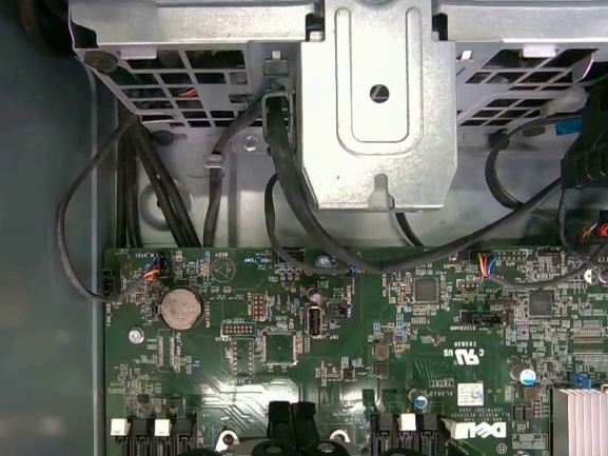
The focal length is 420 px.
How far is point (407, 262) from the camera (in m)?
0.201
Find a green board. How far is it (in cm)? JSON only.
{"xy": [433, 332], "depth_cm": 20.9}
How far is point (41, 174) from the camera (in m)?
0.158
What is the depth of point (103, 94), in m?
0.208
